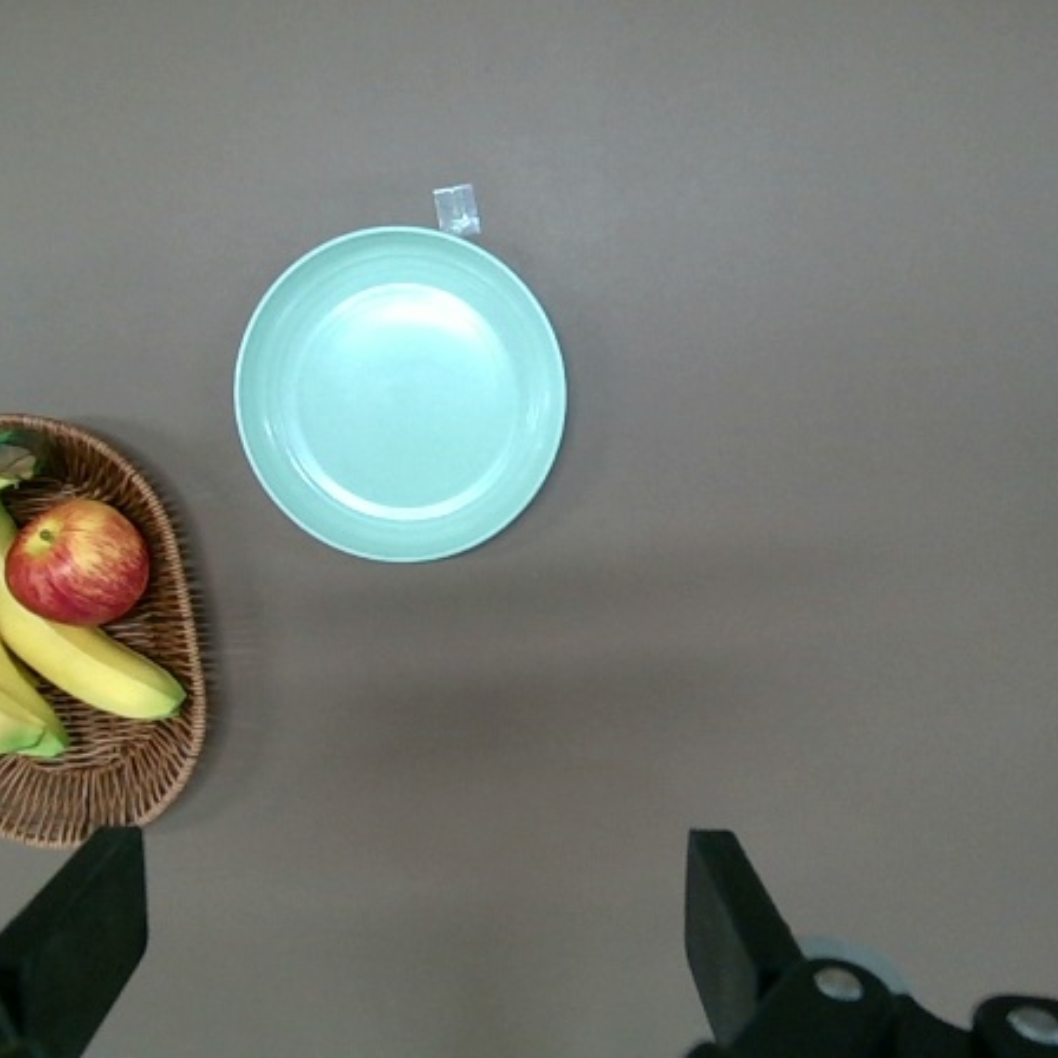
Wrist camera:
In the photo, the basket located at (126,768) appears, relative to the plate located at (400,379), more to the left.
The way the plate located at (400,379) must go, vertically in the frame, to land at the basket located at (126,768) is down.
